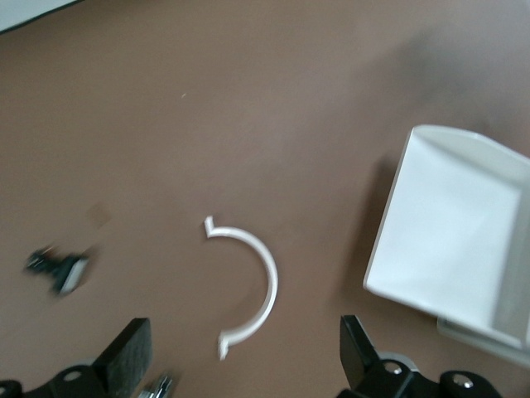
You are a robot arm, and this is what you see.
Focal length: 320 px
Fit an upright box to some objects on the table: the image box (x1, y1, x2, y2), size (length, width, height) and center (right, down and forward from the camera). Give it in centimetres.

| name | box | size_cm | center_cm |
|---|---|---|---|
| small metal part | [26, 246, 89, 294] | [6.7, 5.0, 3.0] | [-27.0, 8.8, 41.4] |
| white curved plastic handle | [205, 216, 278, 360] | [19.6, 9.5, 1.5] | [-3.0, 12.2, 47.2] |

